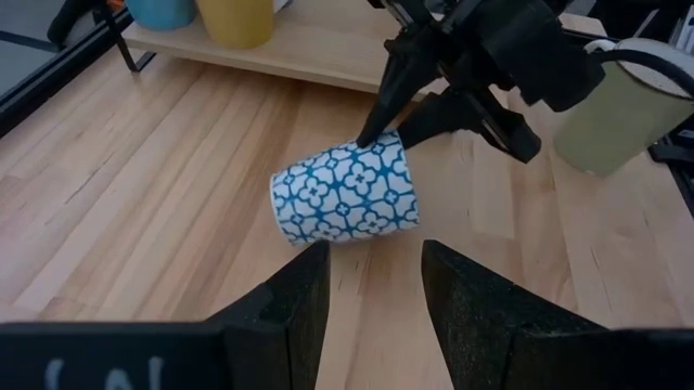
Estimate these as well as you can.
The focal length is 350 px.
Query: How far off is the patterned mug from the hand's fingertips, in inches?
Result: The patterned mug is 5.8 inches away.
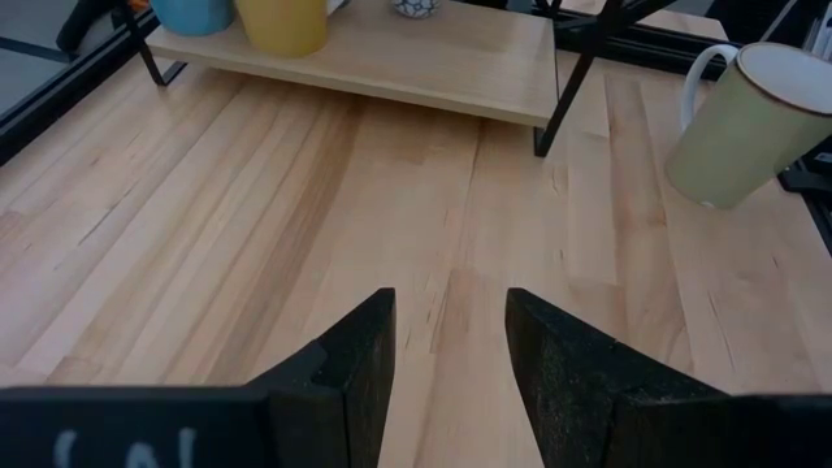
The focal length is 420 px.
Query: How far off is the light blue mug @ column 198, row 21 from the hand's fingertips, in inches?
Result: The light blue mug @ column 198, row 21 is 17.1 inches away.
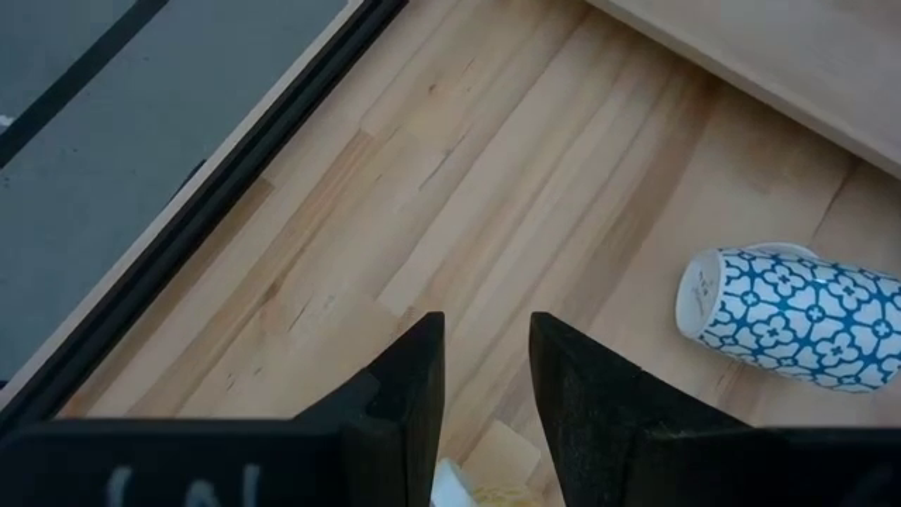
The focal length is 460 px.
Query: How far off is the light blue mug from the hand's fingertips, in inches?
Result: The light blue mug is 9.9 inches away.
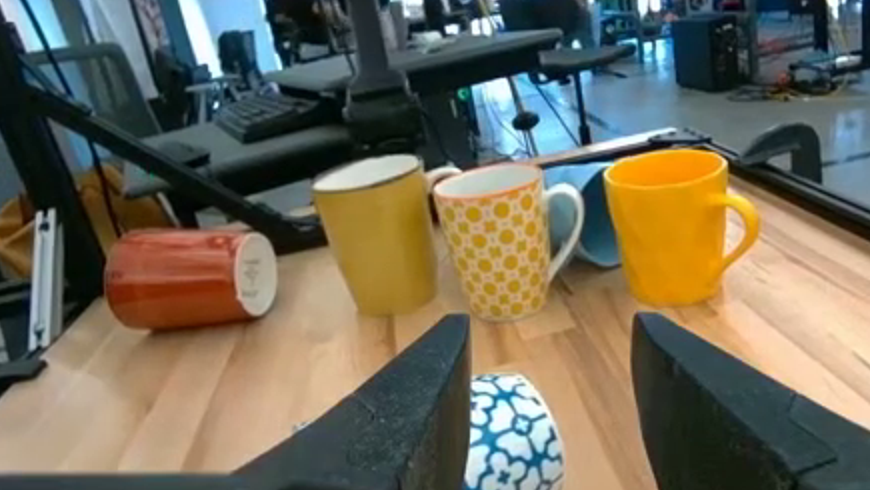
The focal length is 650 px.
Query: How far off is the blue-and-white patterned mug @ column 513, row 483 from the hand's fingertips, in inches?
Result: The blue-and-white patterned mug @ column 513, row 483 is 7.4 inches away.
